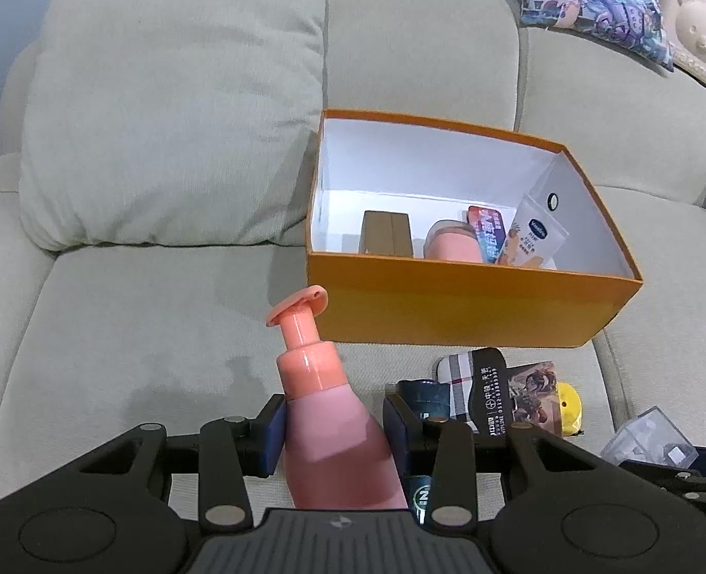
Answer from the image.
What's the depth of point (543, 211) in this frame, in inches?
12.0 inches
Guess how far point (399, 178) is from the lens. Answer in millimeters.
451 millimeters
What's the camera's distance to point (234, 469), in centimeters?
7.4 centimeters
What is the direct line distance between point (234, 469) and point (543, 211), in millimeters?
319 millimeters
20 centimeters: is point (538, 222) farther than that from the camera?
yes
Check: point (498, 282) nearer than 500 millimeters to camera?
yes
